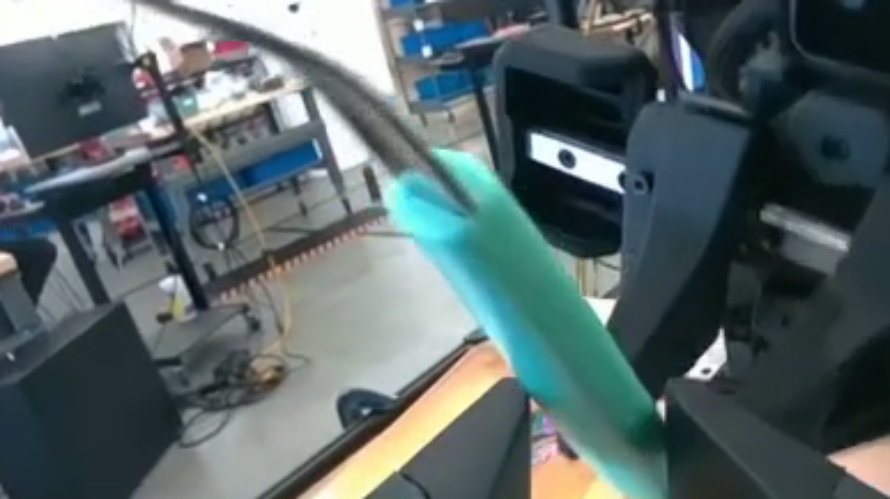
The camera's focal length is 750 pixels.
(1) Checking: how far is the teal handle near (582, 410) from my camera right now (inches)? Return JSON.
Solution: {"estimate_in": 4.2}
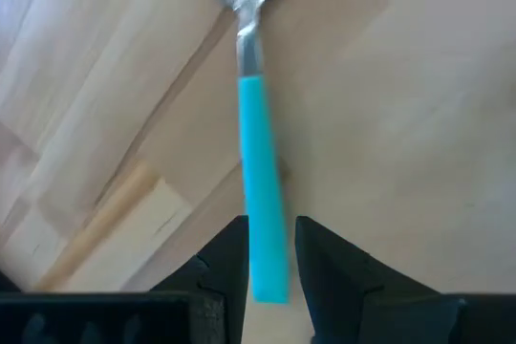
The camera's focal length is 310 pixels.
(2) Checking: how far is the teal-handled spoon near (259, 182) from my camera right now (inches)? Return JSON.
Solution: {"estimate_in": 5.4}
